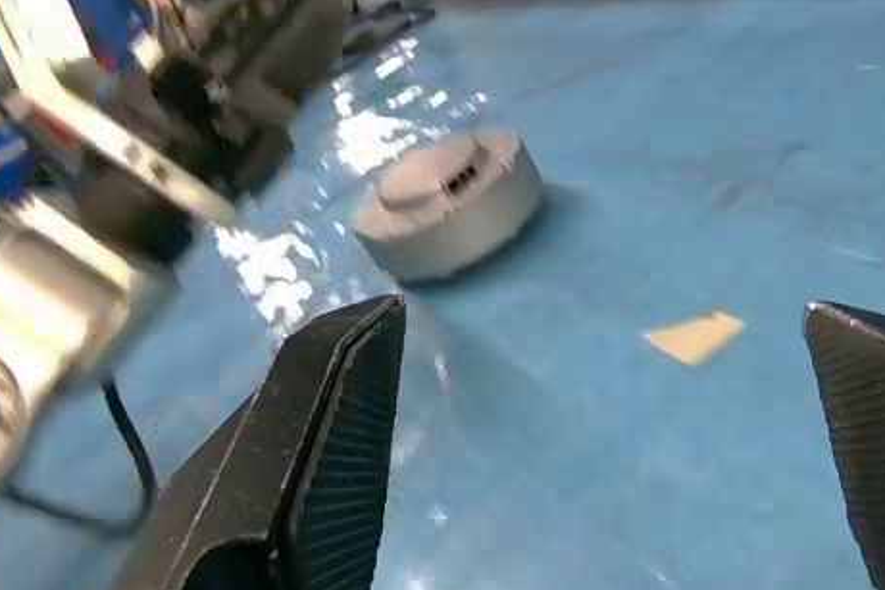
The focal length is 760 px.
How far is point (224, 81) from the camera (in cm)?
24.7
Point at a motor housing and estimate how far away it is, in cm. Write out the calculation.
Position in the image: (458, 233)
Edges: (363, 247), (534, 162)
Span in pixels = sqrt((534 - 363)^2 + (247 - 162)^2) = 191 px
Physical span ≈ 9.2 cm
Distance = focal length * physical span / span in pixels = 760 * 9.2 / 191 = 36.6 cm
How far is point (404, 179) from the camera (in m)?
0.38
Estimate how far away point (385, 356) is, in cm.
9.1
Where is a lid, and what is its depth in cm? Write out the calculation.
Position in the image: (435, 179)
Edges: (364, 247), (534, 162)
Span in pixels = sqrt((534 - 364)^2 + (247 - 162)^2) = 190 px
Physical span ≈ 9.2 cm
Distance = focal length * physical span / span in pixels = 760 * 9.2 / 190 = 36.8 cm
